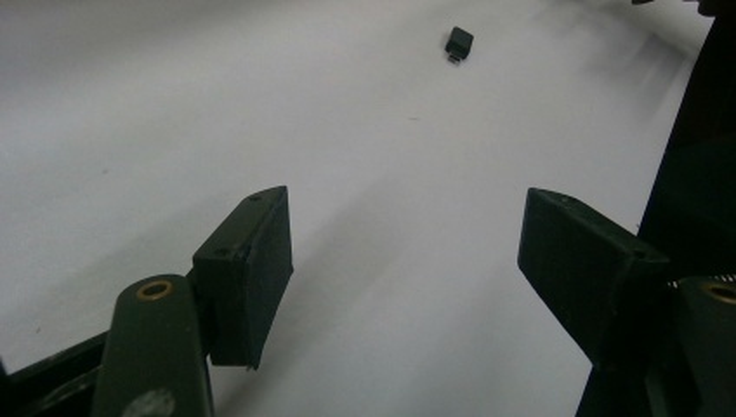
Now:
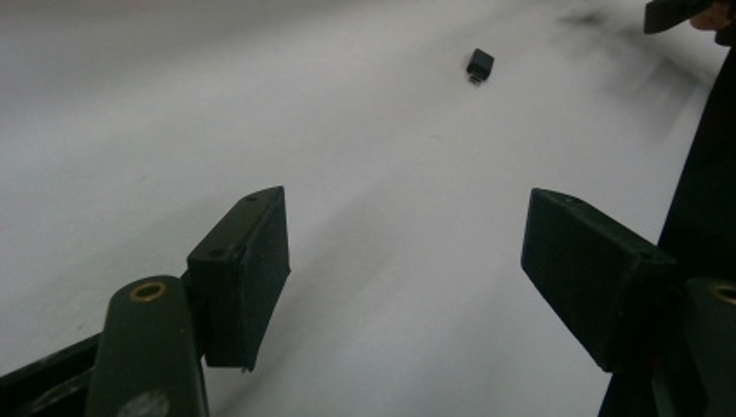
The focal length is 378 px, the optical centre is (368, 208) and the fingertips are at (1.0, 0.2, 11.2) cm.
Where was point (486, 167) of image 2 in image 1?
[470, 151]
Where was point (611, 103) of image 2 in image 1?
[598, 82]
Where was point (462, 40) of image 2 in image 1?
[440, 18]
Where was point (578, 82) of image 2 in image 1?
[563, 61]
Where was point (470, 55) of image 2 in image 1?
[448, 33]
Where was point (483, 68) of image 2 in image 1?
[462, 47]
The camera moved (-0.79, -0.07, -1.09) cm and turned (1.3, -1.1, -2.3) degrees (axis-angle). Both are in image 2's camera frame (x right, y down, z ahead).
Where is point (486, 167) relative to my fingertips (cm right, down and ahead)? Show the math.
Match in image 1: (470, 151)
Lens distortion: small
With the camera's turn undone = (470, 151) rotated by (-1.3, 1.1, 2.3) degrees = (480, 164)
Disparity in x = 480 - 486 = -6 px, too small to triangulate
Depth by eye: about 20.2 cm
Right of the camera = (x - centre x) * depth / focal length = (486 - 368) * 20.2 / 378 = 6.3 cm
Down from the camera = (y - centre y) * depth / focal length = (167 - 208) * 20.2 / 378 = -2.2 cm
Offset = (right, down, depth) - fingertips = (6.3, -2.2, 20.2) - (1.0, 0.2, 11.2) = (5.3, -2.4, 9.0) cm
Would closing now pinch that exact spot? no
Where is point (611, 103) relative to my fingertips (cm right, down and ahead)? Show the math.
Match in image 1: (598, 82)
Lens distortion: small
With the camera's turn undone = (598, 82) rotated by (-1.3, 1.1, 2.3) degrees = (611, 99)
Disparity in y = 99 - 103 = -4 px, too small to triangulate
Depth by eye: about 28.1 cm
Right of the camera: about 18.3 cm
Down from the camera: about -7.9 cm
Offset = (right, down, depth) - fingertips = (18.3, -7.9, 28.1) - (1.0, 0.2, 11.2) = (17.3, -8.1, 16.9) cm
Would closing now pinch that exact spot? no
